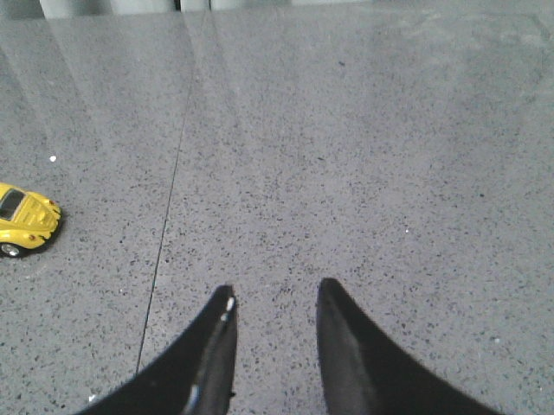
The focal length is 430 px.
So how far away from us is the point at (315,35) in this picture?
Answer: Around 53.9cm.
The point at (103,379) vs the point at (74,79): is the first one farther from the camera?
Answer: No.
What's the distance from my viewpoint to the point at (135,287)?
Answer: Around 27.4cm.
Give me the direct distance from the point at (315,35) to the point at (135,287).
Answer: Around 39.8cm.
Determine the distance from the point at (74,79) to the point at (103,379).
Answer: Around 36.3cm.
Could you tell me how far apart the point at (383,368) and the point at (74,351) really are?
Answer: Around 22.4cm.
